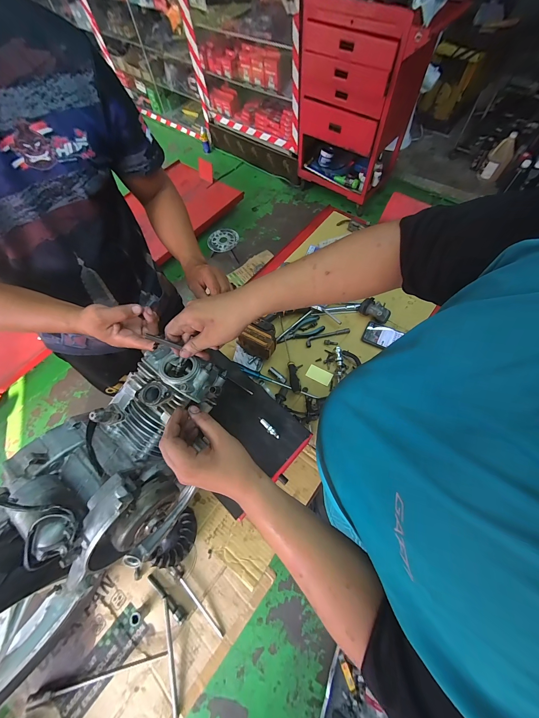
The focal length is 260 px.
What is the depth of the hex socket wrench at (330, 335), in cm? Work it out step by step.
Edges: (305, 344), (349, 328)
Real span across the line of sight ≈ 14.7 cm
Span in pixels = sqrt((349 - 305)^2 + (344 - 328)^2) = 47 px
Depth = focal length * real span / span in pixels = 260 * 14.7 / 47 = 81.3 cm
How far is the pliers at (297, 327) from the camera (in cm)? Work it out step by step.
Edges: (277, 343), (323, 326)
Real span across the line of sight ≈ 15.7 cm
Span in pixels = sqrt((323 - 277)^2 + (343 - 326)^2) = 49 px
Depth = focal length * real span / span in pixels = 260 * 15.7 / 49 = 83.3 cm
